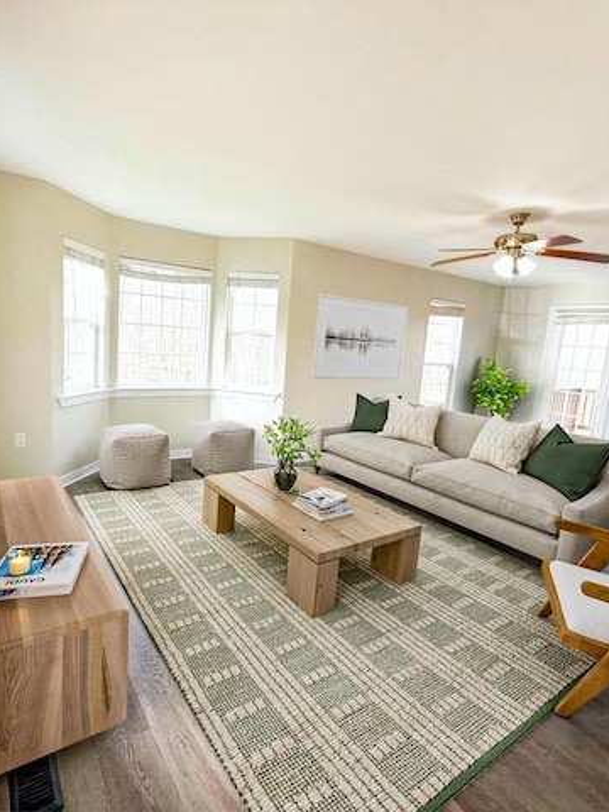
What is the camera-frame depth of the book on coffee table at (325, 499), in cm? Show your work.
Edges: (297, 498), (347, 498)
True size across the view ≈ 30.3 cm
Apparent size = 347 - 297 = 50 px
Focal length ≈ 440 px
Depth = focal length * true size / apparent size = 440 * 30.3 / 50 = 266.6 cm
